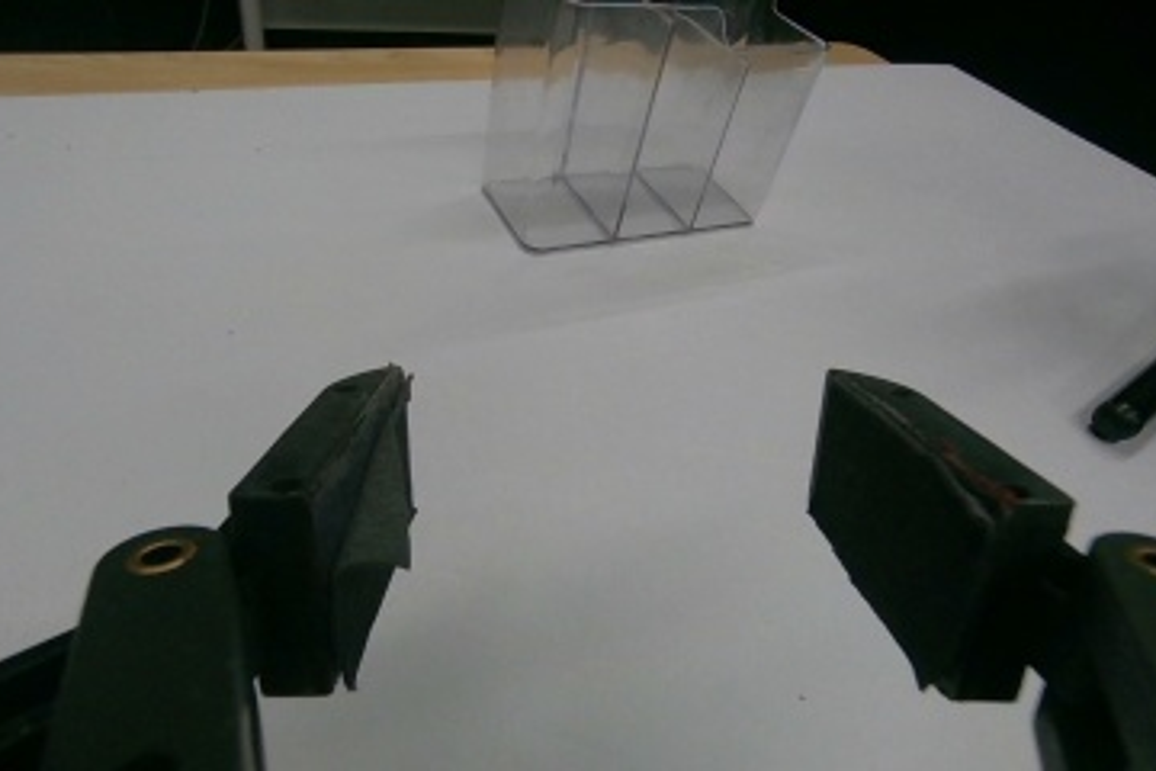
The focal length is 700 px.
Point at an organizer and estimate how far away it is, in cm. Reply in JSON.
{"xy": [647, 97], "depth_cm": 26.4}
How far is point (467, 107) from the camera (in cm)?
38.9
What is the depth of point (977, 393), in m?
0.283
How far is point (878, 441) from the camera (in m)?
0.088
